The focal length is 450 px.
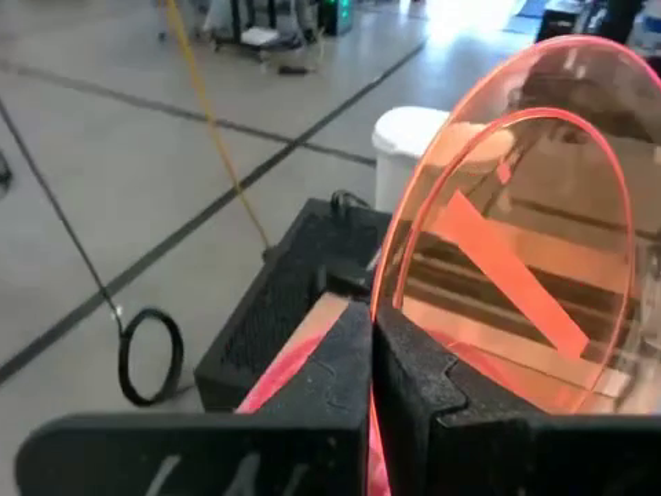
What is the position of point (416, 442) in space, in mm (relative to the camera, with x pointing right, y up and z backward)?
(13, -30, -68)

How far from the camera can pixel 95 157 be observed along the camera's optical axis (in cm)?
258.8

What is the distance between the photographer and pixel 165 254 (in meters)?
1.948

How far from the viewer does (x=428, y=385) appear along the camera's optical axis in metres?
0.066

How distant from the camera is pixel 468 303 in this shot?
0.143 meters

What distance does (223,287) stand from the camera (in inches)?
70.96

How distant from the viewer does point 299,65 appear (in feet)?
12.216

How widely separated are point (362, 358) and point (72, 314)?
73.88 inches

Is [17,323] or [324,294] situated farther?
[17,323]

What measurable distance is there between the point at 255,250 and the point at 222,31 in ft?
9.455

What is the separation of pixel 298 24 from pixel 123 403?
11.760ft

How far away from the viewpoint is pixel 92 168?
248.7 cm

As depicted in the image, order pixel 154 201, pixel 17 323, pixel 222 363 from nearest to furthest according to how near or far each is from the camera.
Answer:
pixel 222 363
pixel 17 323
pixel 154 201

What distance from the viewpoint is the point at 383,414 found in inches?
3.47

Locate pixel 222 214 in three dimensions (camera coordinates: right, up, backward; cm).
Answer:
(-53.1, 16.5, -219.1)

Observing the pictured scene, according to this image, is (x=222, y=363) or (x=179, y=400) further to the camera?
(x=179, y=400)

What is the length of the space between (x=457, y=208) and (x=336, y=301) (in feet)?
0.639

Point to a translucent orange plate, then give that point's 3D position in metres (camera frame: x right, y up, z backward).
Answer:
(547, 219), at (0.074, 0.010, -0.151)
